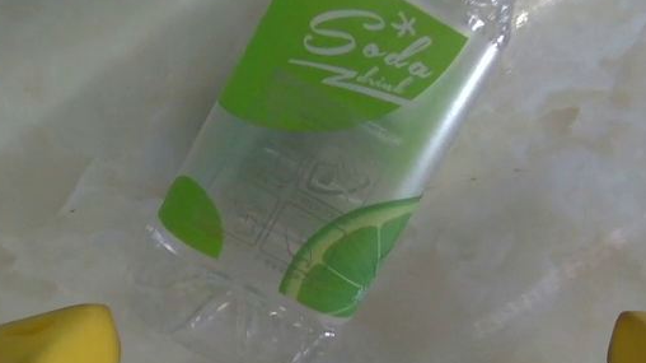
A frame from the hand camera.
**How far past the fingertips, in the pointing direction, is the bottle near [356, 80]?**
0.035 m

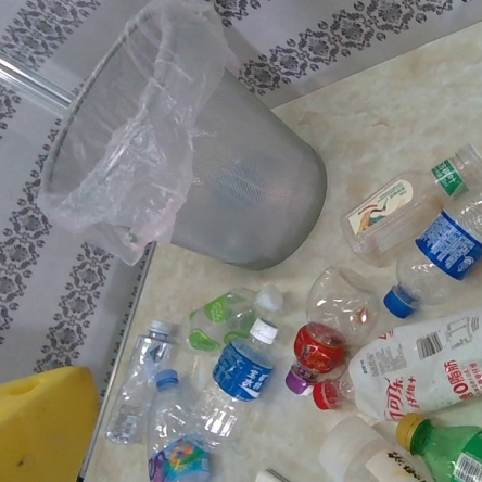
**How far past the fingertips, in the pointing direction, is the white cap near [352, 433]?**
0.196 m

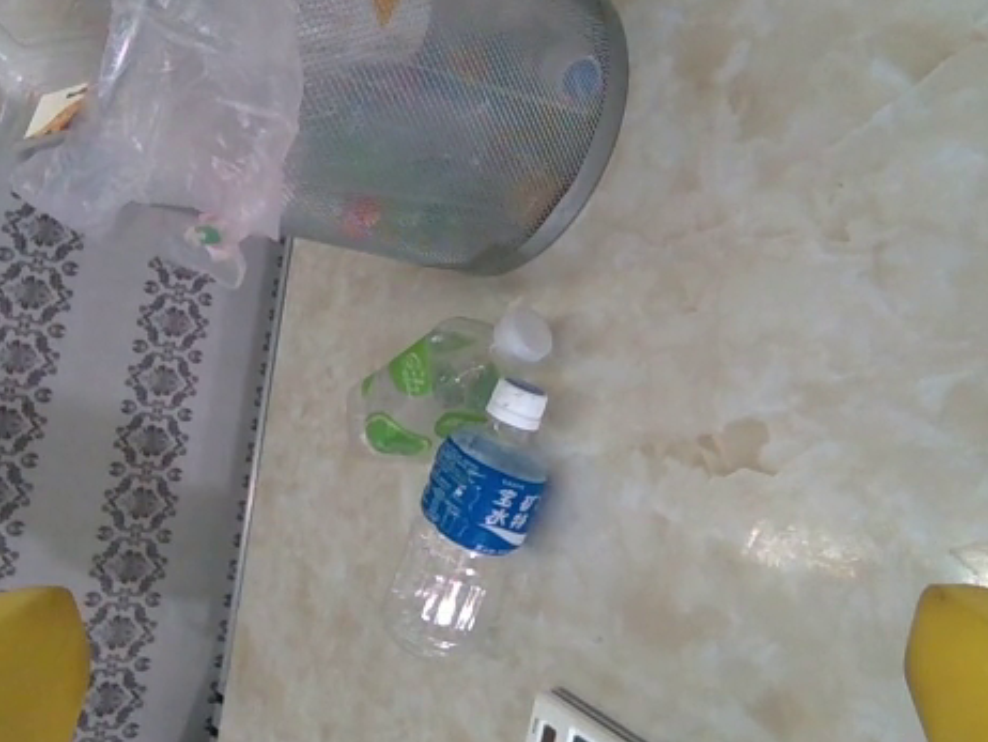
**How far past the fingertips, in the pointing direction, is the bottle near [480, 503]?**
0.294 m

